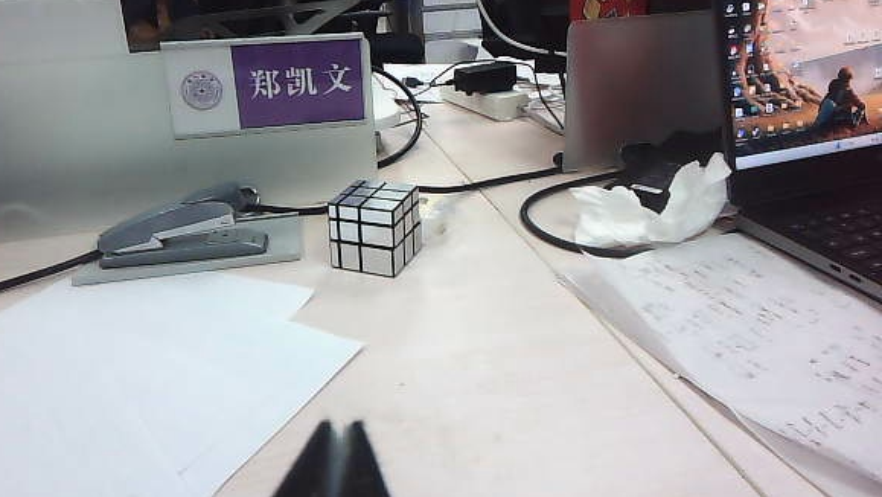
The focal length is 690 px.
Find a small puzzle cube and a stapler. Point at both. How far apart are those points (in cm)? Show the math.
Small puzzle cube: at (372, 217), depth ≈ 53.4 cm
Stapler: at (197, 227), depth ≈ 58.1 cm
Difference in the image plane ≈ 14.9 cm
Depth difference = 58.1 - 53.4 = 4.7 cm
Distance = √(difference in the image plane² + depth difference²) = √(14.9² + 4.7²) = 15.6 cm
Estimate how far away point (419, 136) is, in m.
0.89
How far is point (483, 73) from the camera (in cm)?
95.8
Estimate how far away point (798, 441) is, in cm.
35.7
